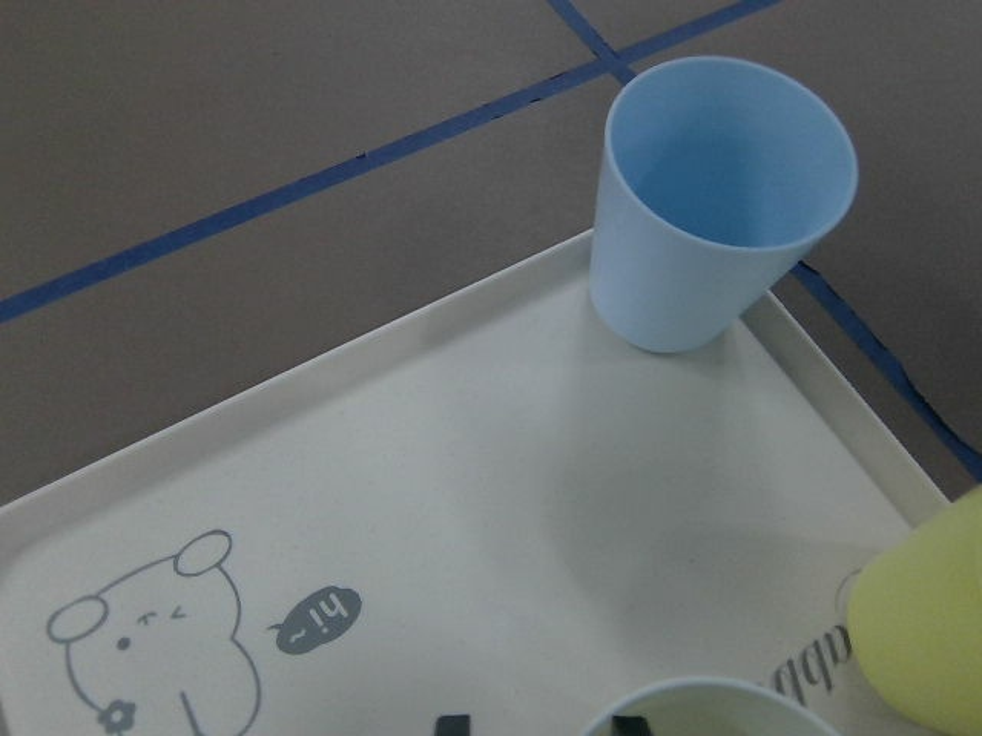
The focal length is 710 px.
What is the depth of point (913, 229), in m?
0.315
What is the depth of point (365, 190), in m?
0.307
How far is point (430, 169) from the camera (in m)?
0.314
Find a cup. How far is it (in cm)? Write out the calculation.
Pixel: (728, 167)
Endpoints: (590, 289), (802, 86)
Size in pixels = √((802 − 590)² + (289 − 86)²) = 294 px
Real size ≈ 9.6 cm
Distance = focal length × real size ÷ size in pixels = 710 × 9.6 ÷ 294 = 23.2 cm
